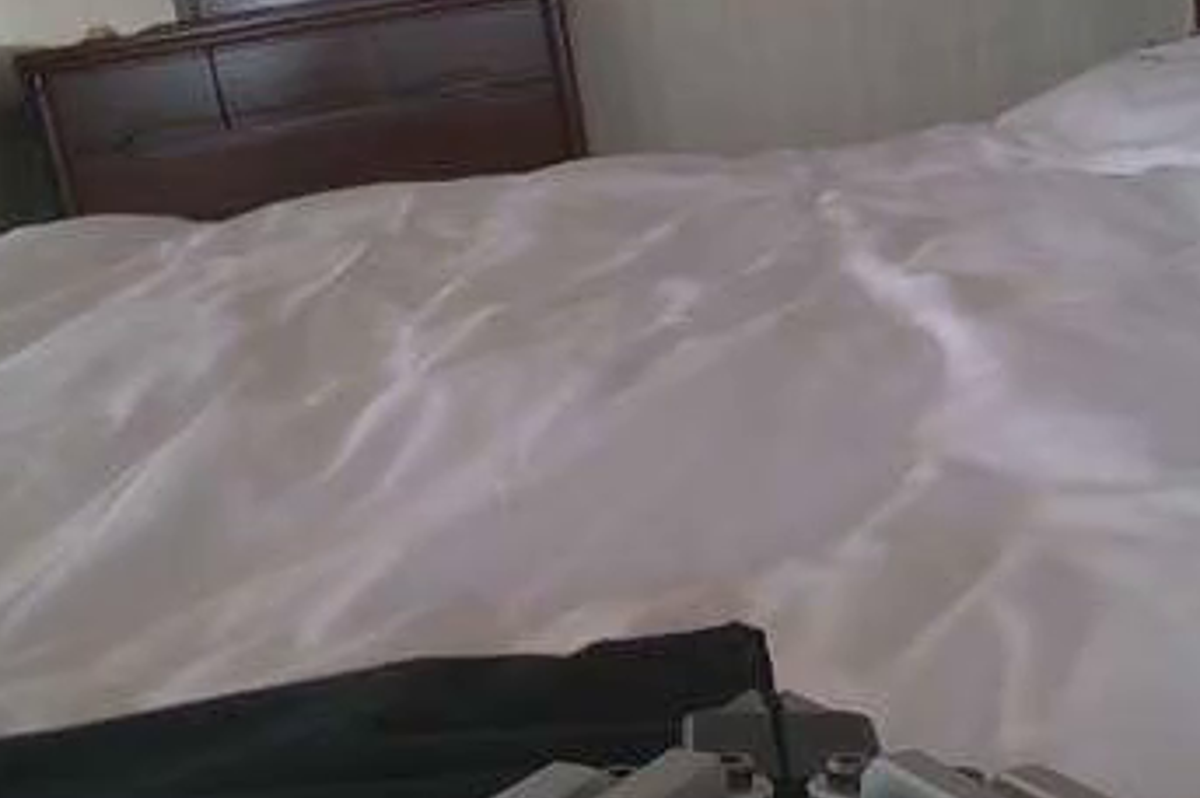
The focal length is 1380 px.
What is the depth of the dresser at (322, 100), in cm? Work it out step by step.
Real span ~ 112.8 cm
Edge pixels: (51, 143), (573, 62)
Apparent span = sqrt((573 - 51)**2 + (143 - 62)**2) = 528 px
Depth = focal length * real span / apparent span = 1380 * 112.8 / 528 = 294.8 cm
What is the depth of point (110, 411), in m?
0.707
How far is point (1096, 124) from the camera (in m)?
1.168
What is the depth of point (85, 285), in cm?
119.1
